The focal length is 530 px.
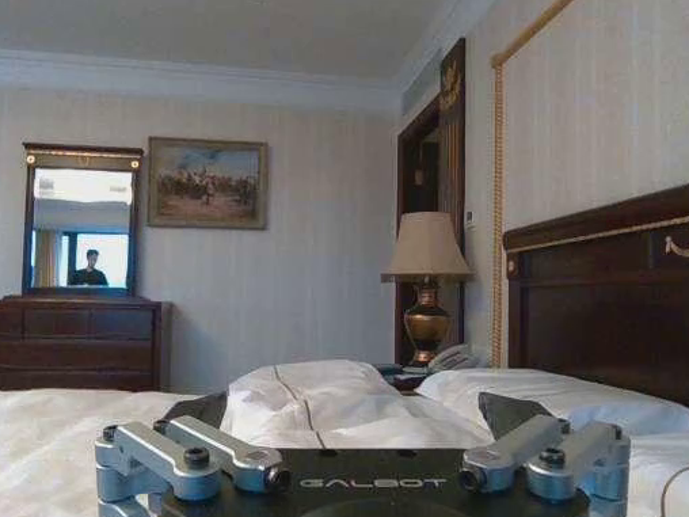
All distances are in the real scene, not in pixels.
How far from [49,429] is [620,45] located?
184.4 cm

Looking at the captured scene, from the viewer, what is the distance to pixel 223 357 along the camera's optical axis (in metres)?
3.574

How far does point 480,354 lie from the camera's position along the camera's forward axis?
243.8 cm

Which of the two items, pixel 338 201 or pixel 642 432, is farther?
pixel 338 201

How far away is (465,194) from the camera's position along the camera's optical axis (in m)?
2.694

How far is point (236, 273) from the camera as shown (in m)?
3.635

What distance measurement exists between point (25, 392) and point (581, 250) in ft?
5.581

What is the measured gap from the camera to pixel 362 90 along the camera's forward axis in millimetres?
3909

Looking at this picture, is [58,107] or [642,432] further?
[58,107]

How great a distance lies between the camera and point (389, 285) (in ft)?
12.522

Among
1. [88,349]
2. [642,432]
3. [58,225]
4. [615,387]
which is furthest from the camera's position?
[58,225]

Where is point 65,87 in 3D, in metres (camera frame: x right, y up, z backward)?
(-1.858, 1.140, -3.509)

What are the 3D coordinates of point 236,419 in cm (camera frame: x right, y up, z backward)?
(-22.8, -34.2, -110.2)

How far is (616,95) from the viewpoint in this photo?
1638 millimetres

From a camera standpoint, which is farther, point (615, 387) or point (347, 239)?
point (347, 239)

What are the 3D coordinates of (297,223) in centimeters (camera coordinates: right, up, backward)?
(-33.0, 24.6, -374.0)

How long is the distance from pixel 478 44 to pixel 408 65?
1028 mm

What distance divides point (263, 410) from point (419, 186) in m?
2.929

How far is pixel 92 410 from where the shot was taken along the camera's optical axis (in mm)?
1299

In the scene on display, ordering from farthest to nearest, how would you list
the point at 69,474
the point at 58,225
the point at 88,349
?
the point at 58,225
the point at 88,349
the point at 69,474

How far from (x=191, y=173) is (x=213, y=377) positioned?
4.609 ft

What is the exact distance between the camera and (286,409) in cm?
96.9

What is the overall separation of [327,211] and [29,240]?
1.977 m
